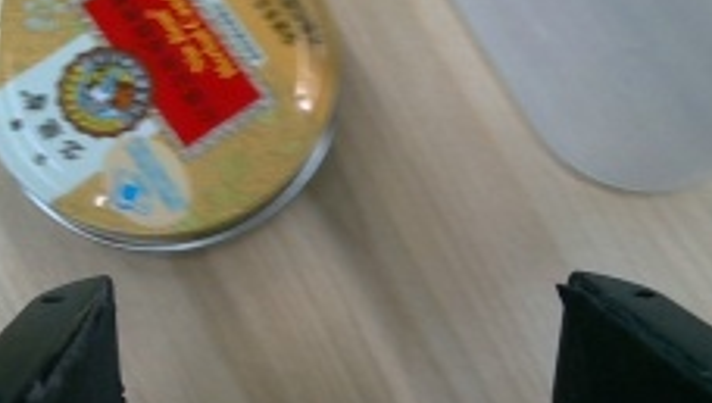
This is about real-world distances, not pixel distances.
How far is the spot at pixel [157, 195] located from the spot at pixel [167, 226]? Somewhere around 0.6 centimetres.
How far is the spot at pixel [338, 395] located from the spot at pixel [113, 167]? Somewhere around 6.5 centimetres.
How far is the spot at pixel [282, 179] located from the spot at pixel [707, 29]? Somewhere around 11.2 centimetres.
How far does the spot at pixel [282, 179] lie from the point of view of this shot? Estimated at 12.8 centimetres.
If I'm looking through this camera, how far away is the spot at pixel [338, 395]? The camera is 14.0 centimetres from the spot at pixel [338, 395].
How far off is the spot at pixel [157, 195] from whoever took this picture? It's roughly 12.4 centimetres from the lens.
